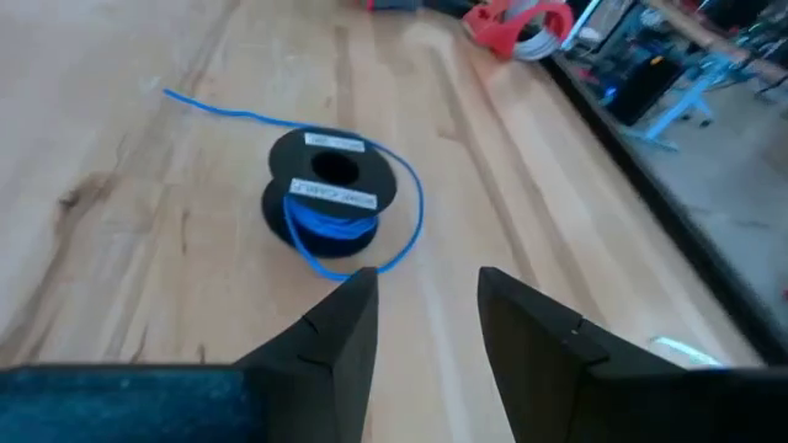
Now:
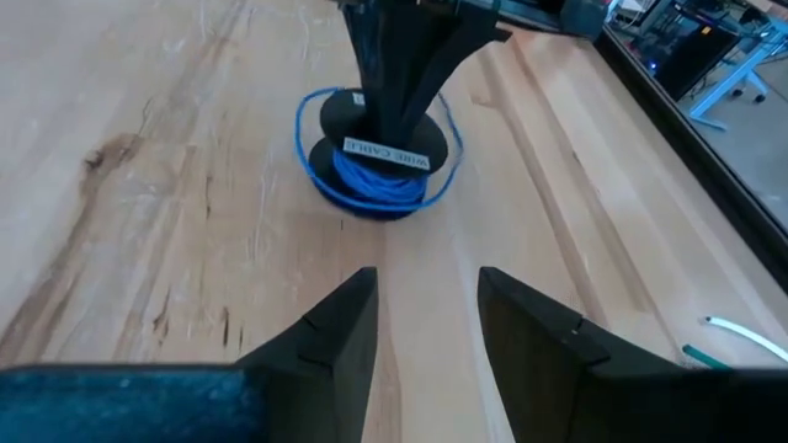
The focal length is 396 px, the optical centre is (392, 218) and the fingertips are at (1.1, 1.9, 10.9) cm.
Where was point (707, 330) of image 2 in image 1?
[654, 349]
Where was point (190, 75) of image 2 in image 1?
[165, 112]
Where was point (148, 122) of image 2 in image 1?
[123, 160]
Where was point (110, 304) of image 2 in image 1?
[86, 343]
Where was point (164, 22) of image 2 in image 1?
[140, 57]
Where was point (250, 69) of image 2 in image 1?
[226, 105]
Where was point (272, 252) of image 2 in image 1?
[248, 286]
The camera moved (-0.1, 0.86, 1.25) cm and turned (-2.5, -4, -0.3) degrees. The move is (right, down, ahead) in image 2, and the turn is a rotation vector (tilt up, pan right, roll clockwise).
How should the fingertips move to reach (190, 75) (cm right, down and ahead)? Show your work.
Same point in image 1: (165, 112)
Lens distortion: small
With the camera's turn undone = (165, 112) rotated by (2.5, 4, 0.3) degrees = (198, 96)
Parallax in y = 96 - 75 = 21 px
Pixels from centre = 96 - 218 = -122 px
Depth = (focal length · move down - pixels from centre · move ahead) / parallax = (396 · 0.86 - (-122) · 1.25) / 21 = (340.56 - (-152.5)) / 21 = 493.06 / 21 = 23.5 cm
Right of the camera ≈ -12.2 cm
Down from the camera ≈ -8.5 cm
Offset = (right, down, depth) - fingertips = (-12.2, -8.5, 23.5) - (1.1, 1.9, 10.9) = (-13.3, -10.4, 12.6) cm
Between the fingers? no
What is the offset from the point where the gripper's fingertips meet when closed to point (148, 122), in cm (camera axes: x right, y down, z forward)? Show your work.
Same point in image 1: (123, 160)
Lens distortion: small
With the camera's turn undone = (123, 160) rotated by (2.5, 4, 0.3) degrees = (160, 144)
Parallax in y = 144 - 122 = 22 px
Pixels from centre = 144 - 218 = -74 px
Depth = (focal length · move down - pixels from centre · move ahead) / parallax = (396 · 0.86 - (-74) · 1.25) / 22 = (340.56 - (-92.5)) / 22 = 433.06 / 22 = 19.7 cm
Right of the camera ≈ -12.3 cm
Down from the camera ≈ -4.8 cm
Offset = (right, down, depth) - fingertips = (-12.3, -4.8, 19.7) - (1.1, 1.9, 10.9) = (-13.4, -6.7, 8.8) cm
Between the fingers? no
